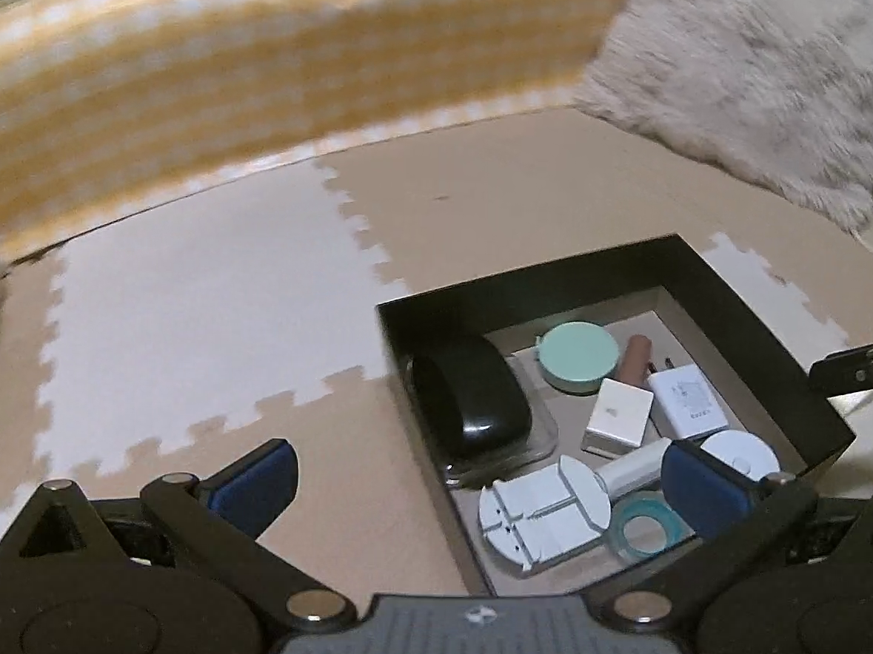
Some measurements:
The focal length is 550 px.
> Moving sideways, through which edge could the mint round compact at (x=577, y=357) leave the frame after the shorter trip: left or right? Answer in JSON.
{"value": "right"}
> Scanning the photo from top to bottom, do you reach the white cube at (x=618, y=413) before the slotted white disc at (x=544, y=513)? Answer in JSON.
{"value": "yes"}
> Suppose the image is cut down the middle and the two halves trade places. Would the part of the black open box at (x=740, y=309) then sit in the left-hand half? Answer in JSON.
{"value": "yes"}
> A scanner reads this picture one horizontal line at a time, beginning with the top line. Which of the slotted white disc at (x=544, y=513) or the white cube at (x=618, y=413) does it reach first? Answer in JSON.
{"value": "the white cube"}
